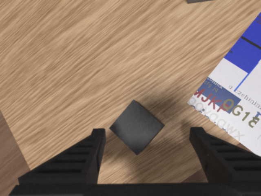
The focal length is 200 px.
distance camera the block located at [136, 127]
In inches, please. approximately 6.4 in
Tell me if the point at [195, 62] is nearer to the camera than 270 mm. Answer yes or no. yes
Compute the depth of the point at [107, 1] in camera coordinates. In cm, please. approximately 21.1 cm
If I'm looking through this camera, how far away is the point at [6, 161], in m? approximately 0.217 m
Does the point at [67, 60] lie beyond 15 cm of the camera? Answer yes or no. yes
